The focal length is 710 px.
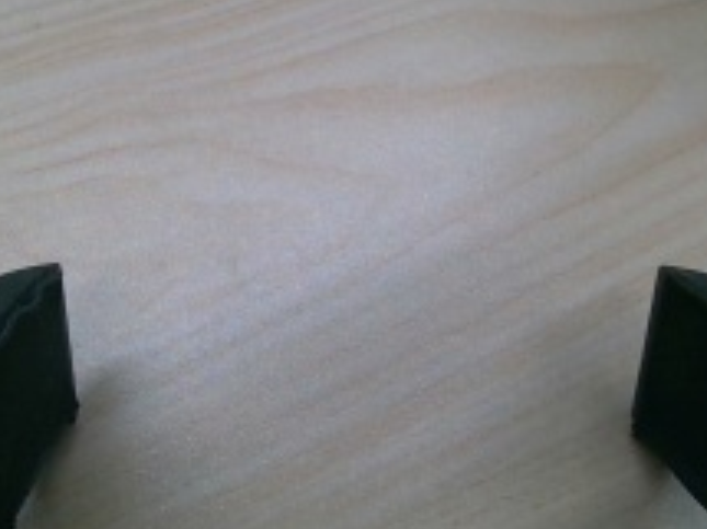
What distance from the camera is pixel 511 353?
0.357 ft

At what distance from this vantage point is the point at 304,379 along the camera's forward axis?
10.4 centimetres

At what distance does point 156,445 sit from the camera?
97mm

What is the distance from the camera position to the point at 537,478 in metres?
0.10

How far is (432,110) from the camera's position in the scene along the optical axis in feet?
0.43

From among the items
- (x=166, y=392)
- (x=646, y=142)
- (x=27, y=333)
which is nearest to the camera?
(x=27, y=333)

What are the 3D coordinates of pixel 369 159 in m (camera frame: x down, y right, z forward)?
(-0.018, 0.003, 0.124)

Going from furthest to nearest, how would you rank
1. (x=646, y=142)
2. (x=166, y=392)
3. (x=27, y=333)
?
(x=646, y=142) > (x=166, y=392) > (x=27, y=333)

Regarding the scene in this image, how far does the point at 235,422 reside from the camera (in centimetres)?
10.0

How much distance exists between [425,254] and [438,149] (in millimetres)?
21

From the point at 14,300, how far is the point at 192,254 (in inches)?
1.54

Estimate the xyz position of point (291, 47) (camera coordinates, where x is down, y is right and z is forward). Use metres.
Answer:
(-0.041, -0.012, 0.135)

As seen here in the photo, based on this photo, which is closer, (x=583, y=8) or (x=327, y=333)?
(x=327, y=333)

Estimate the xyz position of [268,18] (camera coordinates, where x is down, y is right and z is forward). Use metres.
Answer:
(-0.048, -0.017, 0.138)

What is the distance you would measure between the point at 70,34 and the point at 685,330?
116 mm

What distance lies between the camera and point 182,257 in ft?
0.37

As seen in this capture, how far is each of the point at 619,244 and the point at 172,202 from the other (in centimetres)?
7.3

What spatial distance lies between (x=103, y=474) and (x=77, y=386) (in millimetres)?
14

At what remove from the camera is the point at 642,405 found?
10.3 centimetres

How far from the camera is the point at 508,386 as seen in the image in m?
0.11

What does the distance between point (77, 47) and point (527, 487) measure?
0.358 ft

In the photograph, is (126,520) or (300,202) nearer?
(126,520)

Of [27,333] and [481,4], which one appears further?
[481,4]
